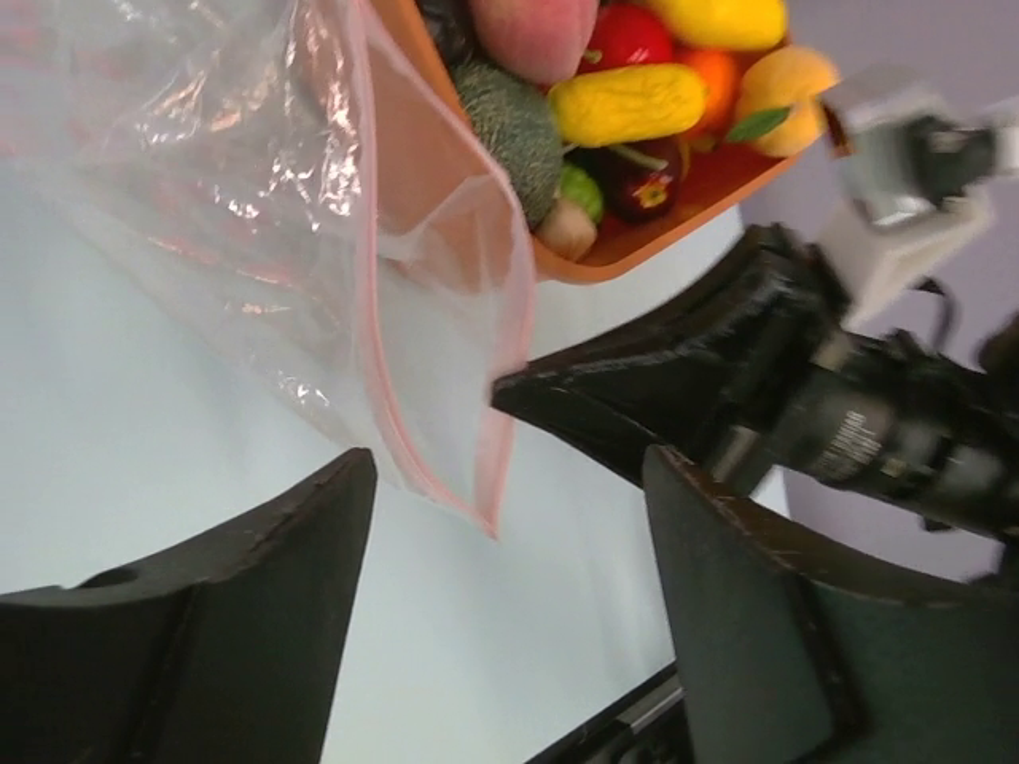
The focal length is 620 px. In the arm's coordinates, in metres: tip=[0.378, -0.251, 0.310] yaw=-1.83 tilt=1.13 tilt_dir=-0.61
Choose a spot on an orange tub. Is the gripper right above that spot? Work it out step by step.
Orange tub: pixel (637, 255)
Spot straight below the gripper: (222, 460)
Gap right in the image ≈ 0.199 m
Gap up in the image ≈ 0.126 m
Image right, in the arm's axes = (cos(yaw), sin(yaw)) = (cos(-1.83), sin(-1.83)) = (-0.256, -0.967)
Image up, in the arm's axes = (-sin(yaw), cos(yaw)) = (0.967, -0.256)
Move = gap right × image right + gap up × image up = 0.199 × (-0.256, -0.967) + 0.126 × (0.967, -0.256) = (0.071, -0.225) m
Target = tip + move = (0.378, -0.251) + (0.071, -0.225) = (0.449, -0.476) m
Distance to move = √(0.071² + (-0.225)²) = 0.236 m
Lined up (within 0.02 m)? 0.236 ≥ 0.02, so no
